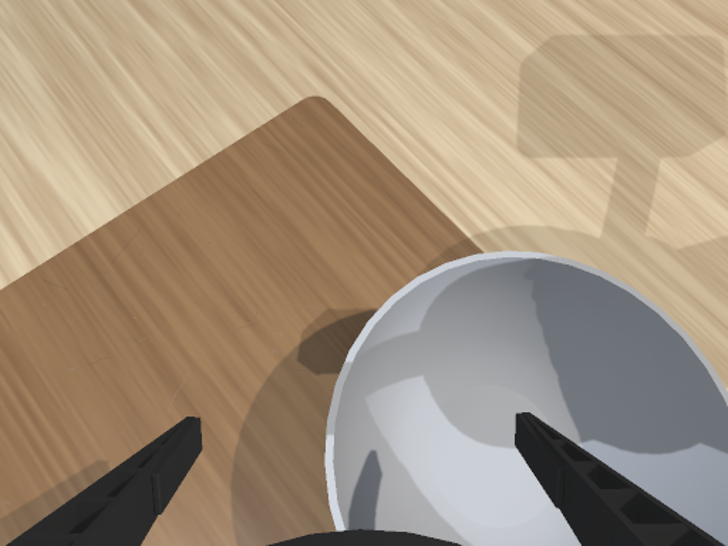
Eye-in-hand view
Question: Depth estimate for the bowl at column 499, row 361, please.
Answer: About 25.2 cm

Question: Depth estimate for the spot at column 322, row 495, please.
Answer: About 23.1 cm

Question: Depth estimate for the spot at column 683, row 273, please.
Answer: About 28.5 cm

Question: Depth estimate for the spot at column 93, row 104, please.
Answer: About 30.7 cm

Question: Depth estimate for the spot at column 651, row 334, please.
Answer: About 21.3 cm

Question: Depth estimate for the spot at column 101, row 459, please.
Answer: About 23.1 cm

